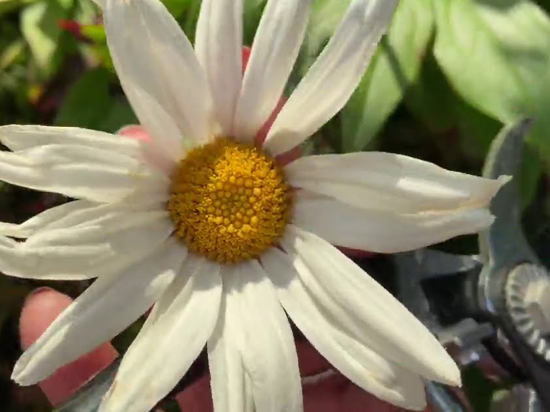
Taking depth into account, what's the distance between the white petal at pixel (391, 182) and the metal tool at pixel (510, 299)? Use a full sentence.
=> The metal tool at pixel (510, 299) lies at a distance from the white petal at pixel (391, 182) of about 4 cm.
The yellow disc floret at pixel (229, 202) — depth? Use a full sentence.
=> The yellow disc floret at pixel (229, 202) is at a depth of 23 cm.
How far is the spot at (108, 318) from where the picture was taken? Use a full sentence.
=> The spot at (108, 318) has a depth from the camera of 22 cm.
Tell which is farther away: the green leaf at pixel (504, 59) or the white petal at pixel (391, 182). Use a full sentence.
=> Of the two, the green leaf at pixel (504, 59) and the white petal at pixel (391, 182), the farther is the green leaf.
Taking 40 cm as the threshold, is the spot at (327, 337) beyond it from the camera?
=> nope
